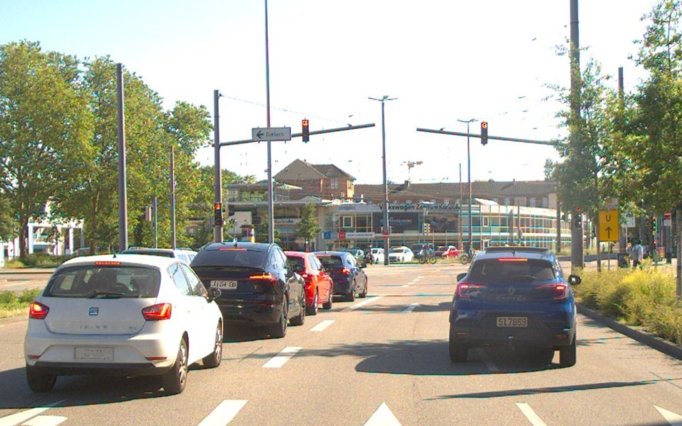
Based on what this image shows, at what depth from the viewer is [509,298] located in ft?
44.7

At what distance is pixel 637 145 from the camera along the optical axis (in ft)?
65.5

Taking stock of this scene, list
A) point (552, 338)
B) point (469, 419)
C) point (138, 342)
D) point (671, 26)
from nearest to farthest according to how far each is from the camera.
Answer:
point (469, 419) → point (138, 342) → point (552, 338) → point (671, 26)

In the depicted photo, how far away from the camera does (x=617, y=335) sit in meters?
18.5

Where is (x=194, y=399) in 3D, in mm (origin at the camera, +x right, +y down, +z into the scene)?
(-1513, 1842, 10496)

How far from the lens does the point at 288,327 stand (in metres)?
18.2

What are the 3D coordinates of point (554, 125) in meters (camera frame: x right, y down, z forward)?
(6.68, -2.61, 31.72)

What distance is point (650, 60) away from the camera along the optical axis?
19504 mm

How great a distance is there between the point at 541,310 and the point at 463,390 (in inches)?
104

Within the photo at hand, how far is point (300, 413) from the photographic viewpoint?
383 inches

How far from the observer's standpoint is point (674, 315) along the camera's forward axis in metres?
17.0

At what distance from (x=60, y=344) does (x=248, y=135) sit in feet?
95.0

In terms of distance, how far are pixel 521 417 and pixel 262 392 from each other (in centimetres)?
303

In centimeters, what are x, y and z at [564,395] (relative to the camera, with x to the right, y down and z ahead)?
(246, 191, 1101)

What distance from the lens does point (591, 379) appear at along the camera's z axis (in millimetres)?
12413

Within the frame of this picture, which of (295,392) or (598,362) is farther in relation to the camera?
(598,362)

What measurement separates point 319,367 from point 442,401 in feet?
10.7

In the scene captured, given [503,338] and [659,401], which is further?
[503,338]

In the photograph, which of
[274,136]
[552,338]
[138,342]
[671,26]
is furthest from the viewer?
[274,136]

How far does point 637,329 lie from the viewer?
61.0ft

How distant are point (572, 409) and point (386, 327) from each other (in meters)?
10.4

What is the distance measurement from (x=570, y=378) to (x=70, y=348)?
19.7 ft

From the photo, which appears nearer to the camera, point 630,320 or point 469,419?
point 469,419
